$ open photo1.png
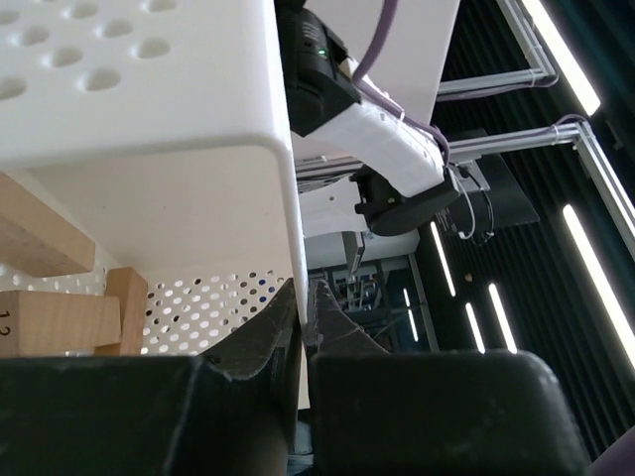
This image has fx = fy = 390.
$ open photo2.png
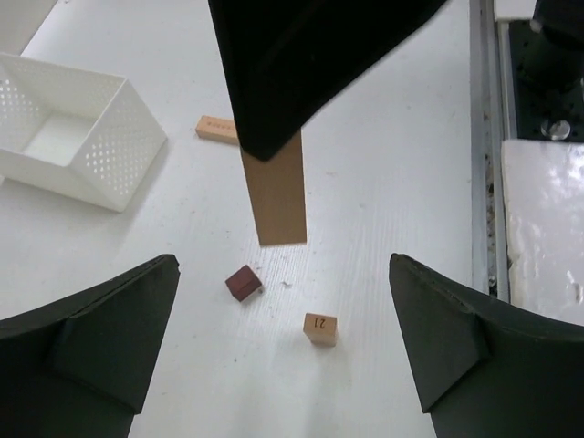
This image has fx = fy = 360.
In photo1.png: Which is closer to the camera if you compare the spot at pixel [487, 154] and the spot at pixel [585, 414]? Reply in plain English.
The spot at pixel [487, 154] is nearer.
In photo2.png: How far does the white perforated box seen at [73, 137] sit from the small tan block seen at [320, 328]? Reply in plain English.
Around 17.1 inches.
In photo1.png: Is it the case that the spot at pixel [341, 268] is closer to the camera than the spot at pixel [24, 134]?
No
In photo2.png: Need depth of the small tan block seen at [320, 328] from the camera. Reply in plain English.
Close to 10.8 inches.
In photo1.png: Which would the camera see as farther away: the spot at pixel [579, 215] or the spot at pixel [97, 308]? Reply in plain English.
The more distant is the spot at pixel [579, 215].
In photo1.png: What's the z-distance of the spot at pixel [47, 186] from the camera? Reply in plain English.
About 6.9 inches.
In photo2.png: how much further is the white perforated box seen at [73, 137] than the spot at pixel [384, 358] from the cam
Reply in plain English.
My estimate is 6.1 inches.
